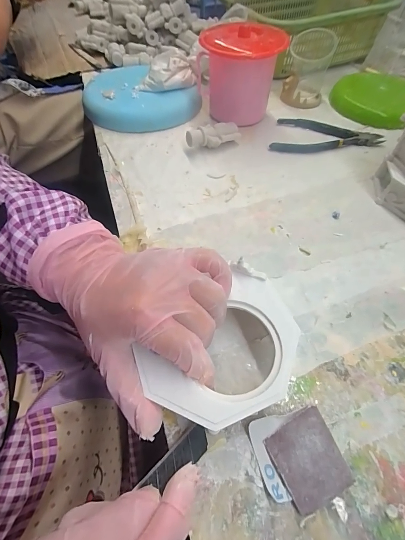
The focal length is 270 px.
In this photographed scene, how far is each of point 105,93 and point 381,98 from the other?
427mm

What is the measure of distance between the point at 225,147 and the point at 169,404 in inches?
13.26

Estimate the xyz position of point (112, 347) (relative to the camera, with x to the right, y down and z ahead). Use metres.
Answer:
(-0.059, 0.051, 0.181)

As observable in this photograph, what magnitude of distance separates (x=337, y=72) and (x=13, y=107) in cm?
59.0

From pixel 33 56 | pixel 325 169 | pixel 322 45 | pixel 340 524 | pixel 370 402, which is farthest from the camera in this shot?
pixel 33 56

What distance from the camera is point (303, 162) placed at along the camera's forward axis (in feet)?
1.178

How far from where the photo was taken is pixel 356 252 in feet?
0.916

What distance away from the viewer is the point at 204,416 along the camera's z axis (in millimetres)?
168

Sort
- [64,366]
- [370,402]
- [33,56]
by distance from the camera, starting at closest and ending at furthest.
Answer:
[370,402] < [64,366] < [33,56]

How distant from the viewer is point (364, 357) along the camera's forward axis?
0.220 m

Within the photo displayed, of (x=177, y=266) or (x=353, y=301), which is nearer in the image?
(x=177, y=266)

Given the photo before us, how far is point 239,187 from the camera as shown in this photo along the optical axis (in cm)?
33.1

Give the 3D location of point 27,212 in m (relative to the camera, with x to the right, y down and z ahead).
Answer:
(-0.138, -0.046, 0.218)

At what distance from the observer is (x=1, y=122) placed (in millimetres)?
464

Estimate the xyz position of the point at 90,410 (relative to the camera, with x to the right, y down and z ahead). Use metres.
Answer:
(-0.111, 0.141, 0.277)

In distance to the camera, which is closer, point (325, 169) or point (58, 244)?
point (58, 244)

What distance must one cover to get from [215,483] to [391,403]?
14.2 cm

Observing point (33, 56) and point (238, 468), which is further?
point (33, 56)

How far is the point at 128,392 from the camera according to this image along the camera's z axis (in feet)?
0.569

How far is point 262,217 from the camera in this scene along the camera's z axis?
306 mm

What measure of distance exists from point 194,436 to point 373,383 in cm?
14.5

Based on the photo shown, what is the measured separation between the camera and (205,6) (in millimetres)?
543

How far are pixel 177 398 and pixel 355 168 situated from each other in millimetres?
358
